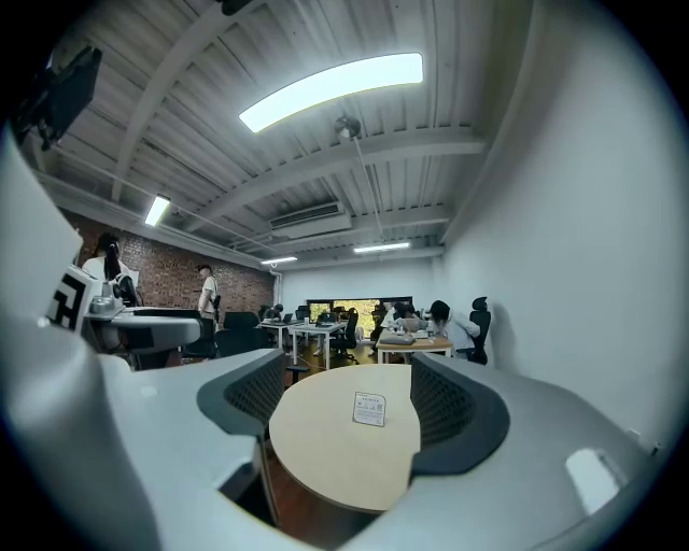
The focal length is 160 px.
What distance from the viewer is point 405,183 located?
2179 millimetres

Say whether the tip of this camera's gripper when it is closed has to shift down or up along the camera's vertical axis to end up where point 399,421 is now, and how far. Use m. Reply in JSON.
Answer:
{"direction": "down", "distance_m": 0.474}

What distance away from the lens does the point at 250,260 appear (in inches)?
178.63

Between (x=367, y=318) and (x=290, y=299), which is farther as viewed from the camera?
(x=290, y=299)

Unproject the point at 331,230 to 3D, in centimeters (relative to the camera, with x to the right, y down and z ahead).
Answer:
(-31.2, -84.9, 309.5)

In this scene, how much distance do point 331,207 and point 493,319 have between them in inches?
107.11

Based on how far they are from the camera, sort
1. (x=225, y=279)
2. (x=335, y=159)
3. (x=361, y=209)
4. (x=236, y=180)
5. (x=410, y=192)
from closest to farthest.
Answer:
(x=335, y=159), (x=236, y=180), (x=410, y=192), (x=361, y=209), (x=225, y=279)

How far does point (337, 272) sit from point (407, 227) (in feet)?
7.97

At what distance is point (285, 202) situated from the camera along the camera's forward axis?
2568 millimetres

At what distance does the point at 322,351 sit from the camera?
3510 mm

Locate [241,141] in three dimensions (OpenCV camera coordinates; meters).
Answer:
(-1.172, -1.480, 1.321)

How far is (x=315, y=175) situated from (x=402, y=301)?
3751 millimetres

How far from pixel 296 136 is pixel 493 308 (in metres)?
3.03

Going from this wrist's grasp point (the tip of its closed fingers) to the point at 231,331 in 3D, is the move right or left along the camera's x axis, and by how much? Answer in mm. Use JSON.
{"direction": "left", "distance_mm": 948}

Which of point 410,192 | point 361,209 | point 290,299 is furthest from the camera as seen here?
point 290,299

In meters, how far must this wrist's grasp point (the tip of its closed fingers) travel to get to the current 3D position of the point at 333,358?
3.46

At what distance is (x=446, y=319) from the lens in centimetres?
168.6

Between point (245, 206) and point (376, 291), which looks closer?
point (245, 206)

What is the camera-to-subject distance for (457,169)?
5.769 ft

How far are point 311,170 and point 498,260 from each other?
231.9 centimetres

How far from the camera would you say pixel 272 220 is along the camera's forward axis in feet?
8.85

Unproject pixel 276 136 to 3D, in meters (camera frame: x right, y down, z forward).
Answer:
(-0.760, -1.485, 1.354)

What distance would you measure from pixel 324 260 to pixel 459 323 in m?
3.63

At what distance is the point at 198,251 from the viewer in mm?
3057

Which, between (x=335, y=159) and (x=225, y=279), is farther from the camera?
(x=225, y=279)

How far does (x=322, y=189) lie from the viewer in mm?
2327

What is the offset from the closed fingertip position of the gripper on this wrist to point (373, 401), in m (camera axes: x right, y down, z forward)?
(0.099, 0.403, 0.385)
